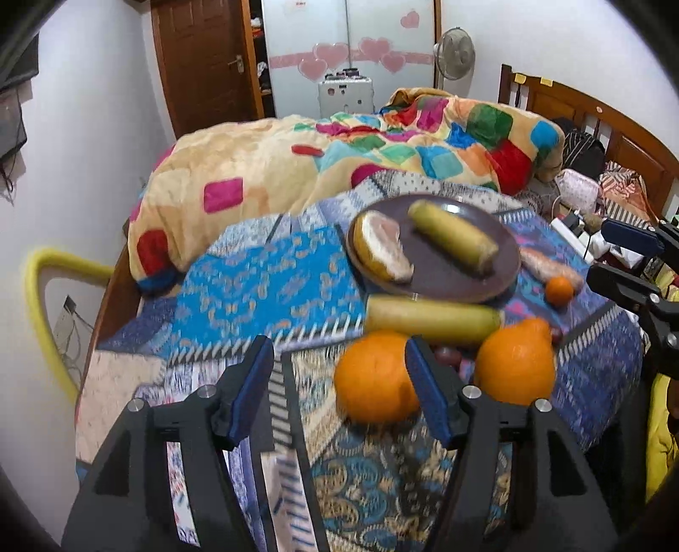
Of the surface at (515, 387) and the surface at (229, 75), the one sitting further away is the surface at (229, 75).
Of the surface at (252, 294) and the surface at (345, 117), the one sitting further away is the surface at (345, 117).
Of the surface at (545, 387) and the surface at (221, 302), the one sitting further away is the surface at (221, 302).
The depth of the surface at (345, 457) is 14.1 centimeters.
